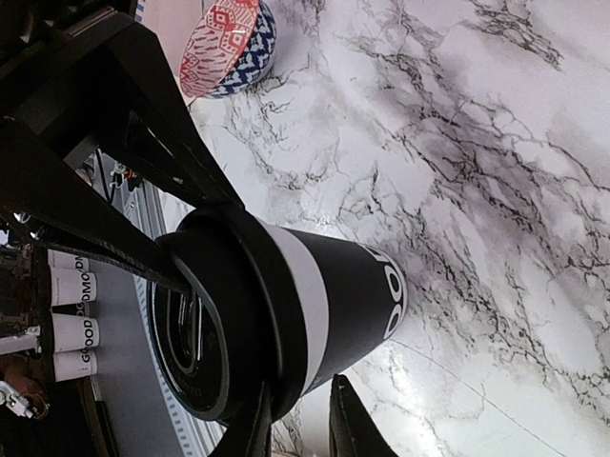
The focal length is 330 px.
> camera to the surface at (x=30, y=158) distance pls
The photo places the surface at (x=30, y=158) at a depth of 2.6 inches.
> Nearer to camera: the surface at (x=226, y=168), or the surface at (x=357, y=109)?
Of the surface at (x=357, y=109) and the surface at (x=226, y=168), the one nearer the lens is the surface at (x=357, y=109).
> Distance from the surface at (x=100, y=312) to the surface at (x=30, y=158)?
The direct distance between the surface at (x=30, y=158) and the surface at (x=100, y=312) works out to 24.8 inches.
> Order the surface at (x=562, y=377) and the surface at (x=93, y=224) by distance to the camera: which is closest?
Of the surface at (x=562, y=377) and the surface at (x=93, y=224), the camera is closer to the surface at (x=93, y=224).
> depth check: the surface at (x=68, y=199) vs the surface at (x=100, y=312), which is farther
Between the surface at (x=68, y=199) and the surface at (x=100, y=312), the object deeper in the scene is the surface at (x=100, y=312).
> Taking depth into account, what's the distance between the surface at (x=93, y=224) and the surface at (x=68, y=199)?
distance from the surface at (x=93, y=224) to the surface at (x=68, y=199) is roughly 0.4 inches
